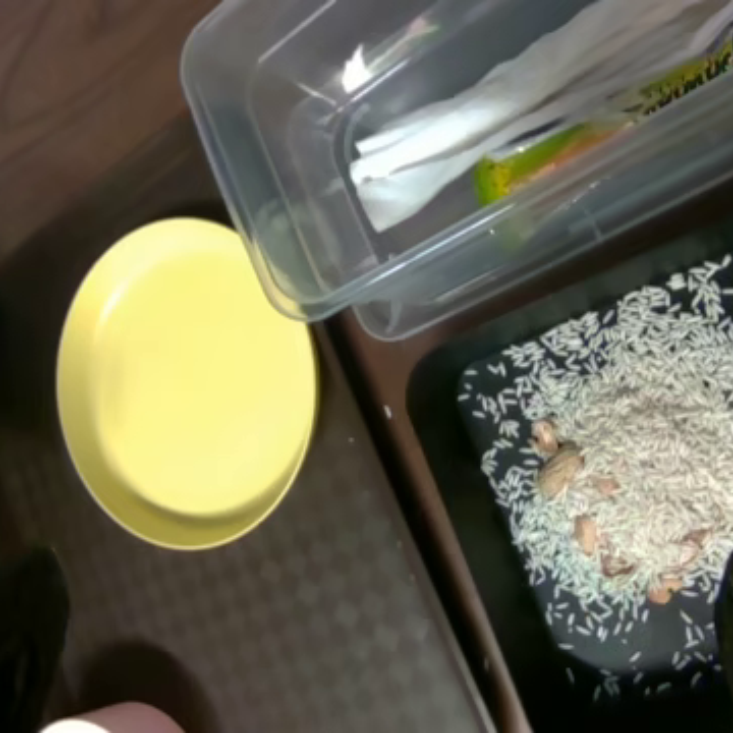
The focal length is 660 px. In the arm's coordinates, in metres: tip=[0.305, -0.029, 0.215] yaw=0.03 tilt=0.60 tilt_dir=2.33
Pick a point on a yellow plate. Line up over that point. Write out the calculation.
Yellow plate: at (188, 365)
Going straight down, the gripper lands at: (587, 446)
Gap right in the picture ≈ -0.225 m
Gap up in the picture ≈ 0.035 m
Picture right, in the arm's axes = (cos(yaw), sin(yaw)) = (cos(0.03), sin(0.03)) = (1.000, 0.030)
Picture up, in the arm's axes = (-sin(yaw), cos(yaw)) = (-0.030, 1.000)
Move = gap right × picture right + gap up × picture up = -0.225 × (1.000, 0.030) + 0.035 × (-0.030, 1.000) = (-0.226, 0.028) m
Target = tip + move = (0.305, -0.029) + (-0.226, 0.028) = (0.079, -0.001) m
Length of the move = √((-0.226)² + 0.028²) = 0.228 m
Already lined up (within 0.02 m)? 0.228 ≥ 0.02, so no
